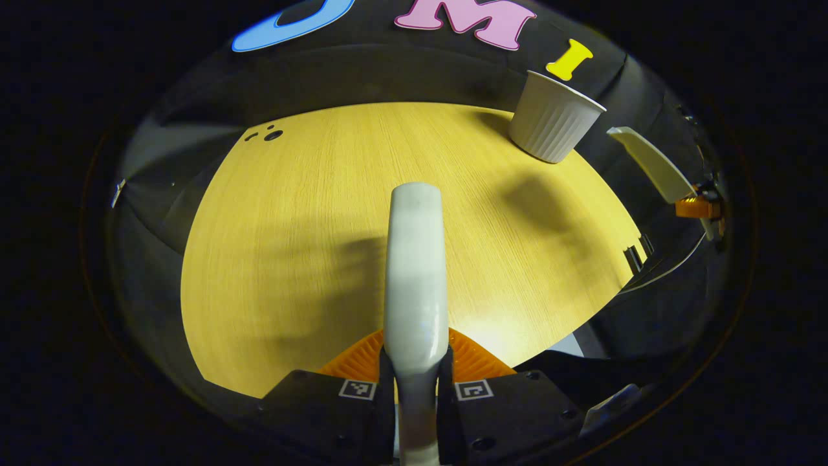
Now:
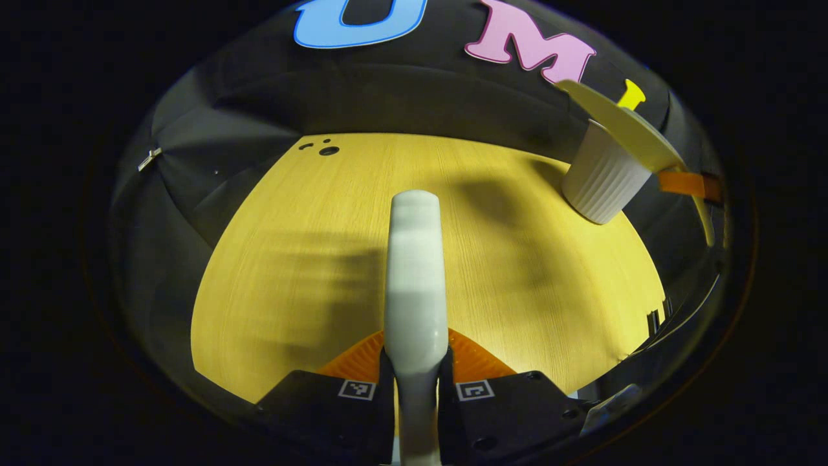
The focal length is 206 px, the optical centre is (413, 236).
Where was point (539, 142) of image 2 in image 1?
[479, 95]
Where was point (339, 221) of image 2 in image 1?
[292, 199]
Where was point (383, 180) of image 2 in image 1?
[327, 152]
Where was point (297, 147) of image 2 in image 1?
[243, 140]
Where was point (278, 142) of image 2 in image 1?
[224, 140]
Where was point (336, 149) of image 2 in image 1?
[280, 132]
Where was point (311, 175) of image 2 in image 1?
[258, 161]
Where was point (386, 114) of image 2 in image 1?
[324, 92]
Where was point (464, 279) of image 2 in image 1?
hidden
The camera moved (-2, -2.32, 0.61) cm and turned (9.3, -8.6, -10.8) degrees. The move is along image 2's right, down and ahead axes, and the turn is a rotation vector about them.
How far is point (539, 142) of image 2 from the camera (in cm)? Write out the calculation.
Match in image 1: (479, 95)
Lens distortion: too large to triangulate
Depth: about 52.7 cm
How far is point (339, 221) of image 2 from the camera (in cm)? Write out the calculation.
Match in image 1: (292, 199)
Lens distortion: too large to triangulate
Depth: about 31.6 cm
